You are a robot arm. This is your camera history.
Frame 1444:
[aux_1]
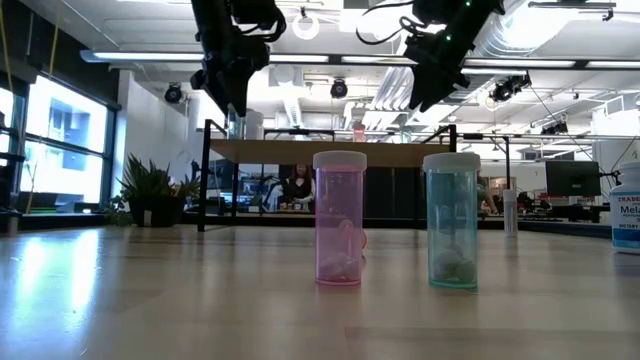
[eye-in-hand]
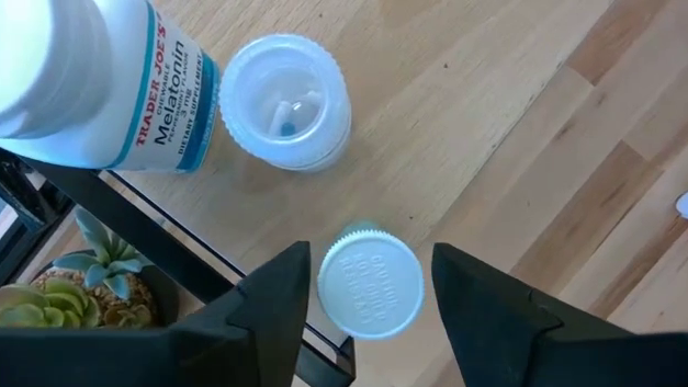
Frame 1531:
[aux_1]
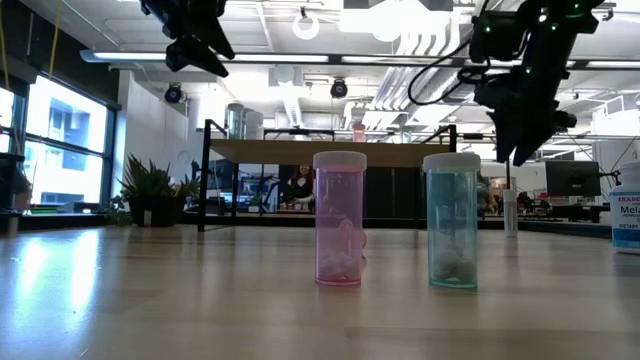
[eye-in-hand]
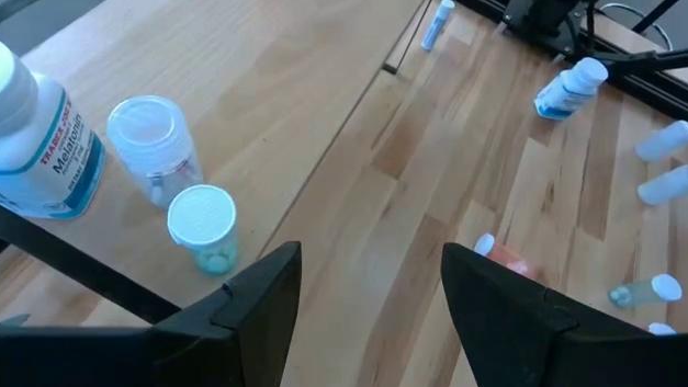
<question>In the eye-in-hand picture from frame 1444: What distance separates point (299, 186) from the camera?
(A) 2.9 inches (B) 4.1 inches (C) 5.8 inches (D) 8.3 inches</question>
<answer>C</answer>
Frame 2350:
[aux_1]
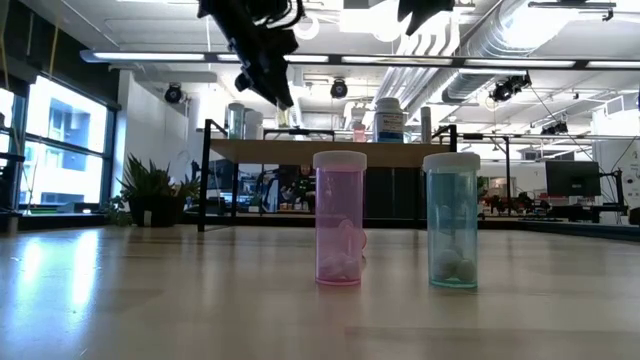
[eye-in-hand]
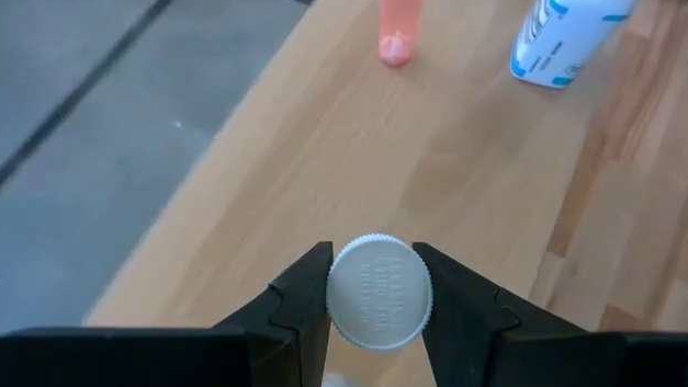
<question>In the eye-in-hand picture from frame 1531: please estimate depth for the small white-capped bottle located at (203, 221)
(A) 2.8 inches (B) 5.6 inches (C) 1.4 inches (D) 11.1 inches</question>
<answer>B</answer>
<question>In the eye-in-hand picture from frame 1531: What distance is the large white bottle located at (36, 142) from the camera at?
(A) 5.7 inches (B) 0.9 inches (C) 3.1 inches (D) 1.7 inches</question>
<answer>A</answer>
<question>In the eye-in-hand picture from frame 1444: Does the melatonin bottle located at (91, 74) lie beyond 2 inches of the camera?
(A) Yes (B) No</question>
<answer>A</answer>
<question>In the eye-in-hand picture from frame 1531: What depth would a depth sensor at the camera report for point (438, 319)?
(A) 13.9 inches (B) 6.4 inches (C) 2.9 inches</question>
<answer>A</answer>
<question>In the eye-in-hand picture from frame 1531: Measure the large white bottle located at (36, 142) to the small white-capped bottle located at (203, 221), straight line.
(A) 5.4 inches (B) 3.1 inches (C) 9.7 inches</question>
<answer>B</answer>
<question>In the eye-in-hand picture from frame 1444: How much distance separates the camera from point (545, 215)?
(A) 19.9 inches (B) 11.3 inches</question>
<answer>B</answer>
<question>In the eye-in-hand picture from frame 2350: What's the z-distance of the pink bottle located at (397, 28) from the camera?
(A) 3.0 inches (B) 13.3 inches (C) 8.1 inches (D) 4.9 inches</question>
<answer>C</answer>
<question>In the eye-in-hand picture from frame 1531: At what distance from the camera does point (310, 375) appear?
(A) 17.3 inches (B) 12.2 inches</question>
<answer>B</answer>
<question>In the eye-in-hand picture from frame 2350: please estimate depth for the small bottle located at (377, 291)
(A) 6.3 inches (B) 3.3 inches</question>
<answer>B</answer>
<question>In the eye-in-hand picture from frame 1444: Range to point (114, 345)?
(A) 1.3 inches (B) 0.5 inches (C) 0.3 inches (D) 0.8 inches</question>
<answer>A</answer>
